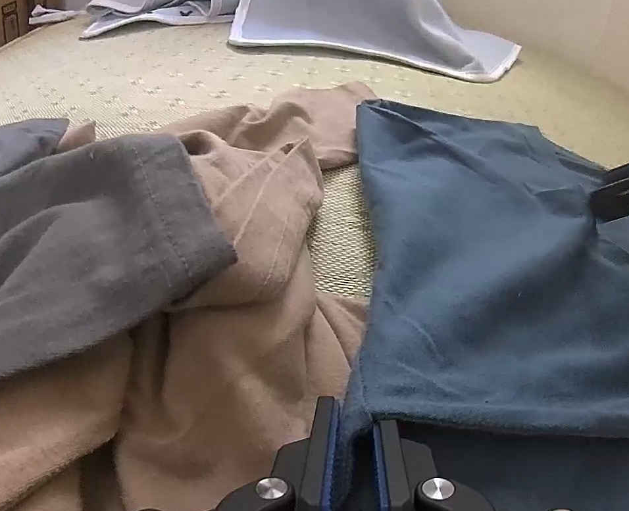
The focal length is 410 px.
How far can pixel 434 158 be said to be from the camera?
0.791ft

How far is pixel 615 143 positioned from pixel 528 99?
0.140 metres

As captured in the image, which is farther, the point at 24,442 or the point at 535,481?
the point at 535,481

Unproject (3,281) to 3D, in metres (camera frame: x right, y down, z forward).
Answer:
(-0.092, 0.004, 0.094)

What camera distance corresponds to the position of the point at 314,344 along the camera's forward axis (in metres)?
0.129

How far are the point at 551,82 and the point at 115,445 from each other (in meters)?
0.786

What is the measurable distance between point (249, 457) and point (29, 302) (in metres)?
0.070

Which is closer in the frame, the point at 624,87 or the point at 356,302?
the point at 356,302

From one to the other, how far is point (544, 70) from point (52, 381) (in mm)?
883

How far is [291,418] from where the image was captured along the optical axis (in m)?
0.104

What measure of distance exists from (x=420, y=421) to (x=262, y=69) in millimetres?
362

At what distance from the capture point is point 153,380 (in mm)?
97

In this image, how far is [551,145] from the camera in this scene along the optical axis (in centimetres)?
31.2

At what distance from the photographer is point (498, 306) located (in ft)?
0.536

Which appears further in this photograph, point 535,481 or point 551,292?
point 551,292

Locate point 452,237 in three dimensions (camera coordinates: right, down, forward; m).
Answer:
(0.066, -0.010, 0.189)

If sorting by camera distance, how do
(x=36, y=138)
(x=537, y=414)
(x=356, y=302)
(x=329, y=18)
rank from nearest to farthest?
1. (x=537, y=414)
2. (x=356, y=302)
3. (x=36, y=138)
4. (x=329, y=18)

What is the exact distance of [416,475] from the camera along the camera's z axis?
3.00 inches

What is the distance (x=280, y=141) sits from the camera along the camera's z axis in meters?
0.250

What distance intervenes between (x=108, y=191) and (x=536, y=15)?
1.134m

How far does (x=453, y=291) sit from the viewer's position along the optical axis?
0.163m

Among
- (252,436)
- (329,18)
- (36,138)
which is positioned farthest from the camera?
(329,18)

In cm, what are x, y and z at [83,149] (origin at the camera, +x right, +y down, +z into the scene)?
(-8.1, -3.9, 12.3)
